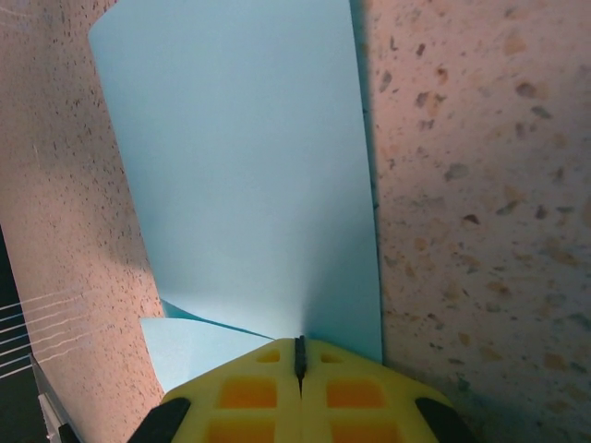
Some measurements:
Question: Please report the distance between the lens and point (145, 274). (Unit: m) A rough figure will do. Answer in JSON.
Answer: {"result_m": 0.16}

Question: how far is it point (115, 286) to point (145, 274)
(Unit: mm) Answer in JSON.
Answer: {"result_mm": 49}

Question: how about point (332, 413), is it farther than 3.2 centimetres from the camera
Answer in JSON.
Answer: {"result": true}

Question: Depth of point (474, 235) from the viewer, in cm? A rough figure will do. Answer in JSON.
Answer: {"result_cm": 6}

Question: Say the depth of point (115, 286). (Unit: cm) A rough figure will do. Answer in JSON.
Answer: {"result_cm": 20}

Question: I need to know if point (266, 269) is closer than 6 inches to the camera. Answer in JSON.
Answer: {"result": true}

